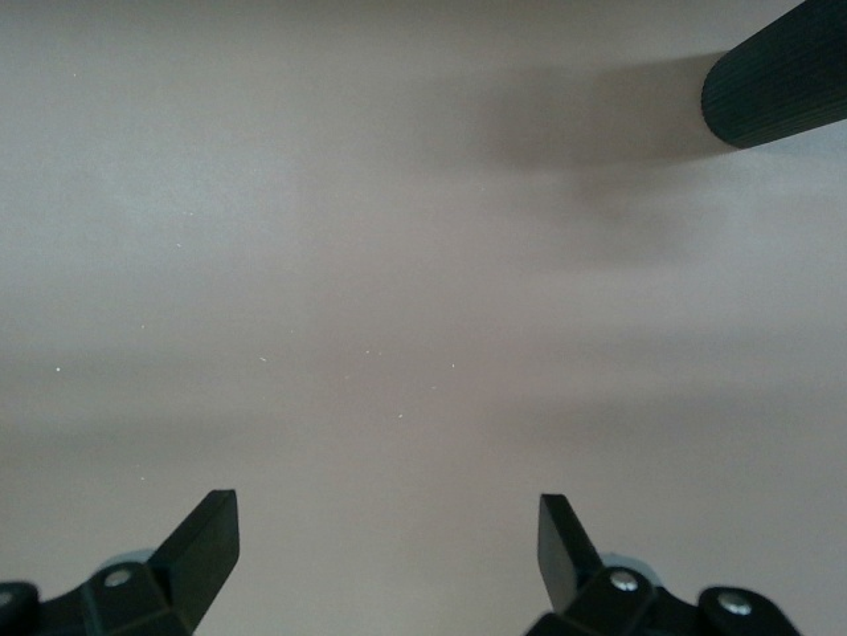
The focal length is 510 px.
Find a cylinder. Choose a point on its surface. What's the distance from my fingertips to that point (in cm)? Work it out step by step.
Where the fingertips would meet: at (393, 506), depth ≈ 16.4 cm
Cylinder: at (782, 72), depth ≈ 36.9 cm
Ahead = object depth − fingertip depth = 36.9 − 16.4 = 20.5 cm
Right of the fingertips ≈ 27.0 cm
Down from the fingertips ≈ -24.0 cm
Distance = √(ahead² + right² + down²) = √(20.5² + 27.0² + (-24.0)²) = 41.5 cm
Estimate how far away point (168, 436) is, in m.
0.555
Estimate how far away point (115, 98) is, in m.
0.501
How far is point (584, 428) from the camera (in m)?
0.550
